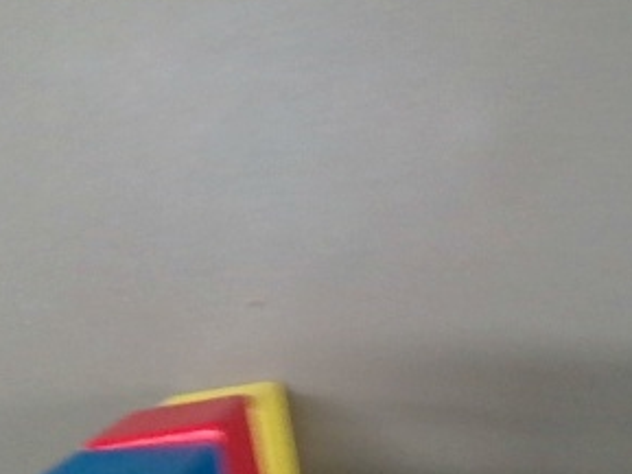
The picture puts pixel (630, 451) at a depth of 352 mm.
The depth of pixel (547, 230) is 354 mm.
From where the picture was taken, pixel (335, 427) is about 368 mm away.
Pixel (108, 12) lies at roughly 375 mm from the camera.
The distance from the camera to pixel (134, 405) is 380 mm.
Straight-line distance, pixel (335, 427) to pixel (108, 12): 210 mm.
Seen from the camera, pixel (385, 427) lies at a depth of 365 mm.
The distance from the camera to pixel (595, 112) comes out to 350 mm.
